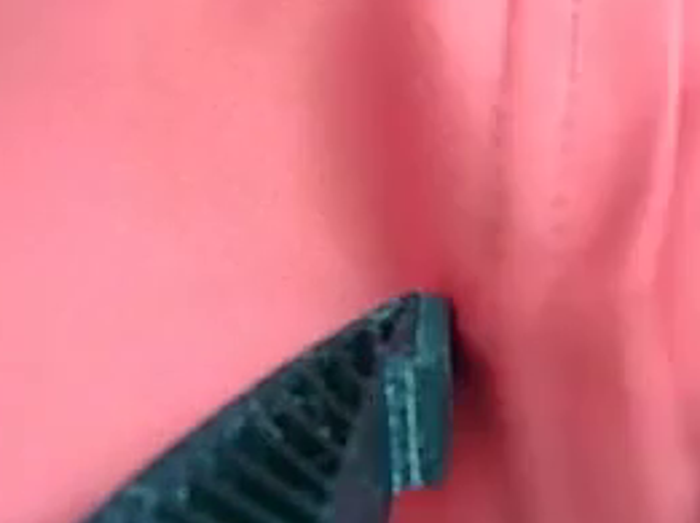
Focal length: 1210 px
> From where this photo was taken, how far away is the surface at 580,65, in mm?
122 millimeters
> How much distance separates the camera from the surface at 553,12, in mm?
122 millimeters
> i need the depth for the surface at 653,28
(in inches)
4.8 inches
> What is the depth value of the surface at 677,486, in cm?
11.9 centimeters
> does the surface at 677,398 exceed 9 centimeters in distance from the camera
yes
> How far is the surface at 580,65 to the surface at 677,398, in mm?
35 millimeters
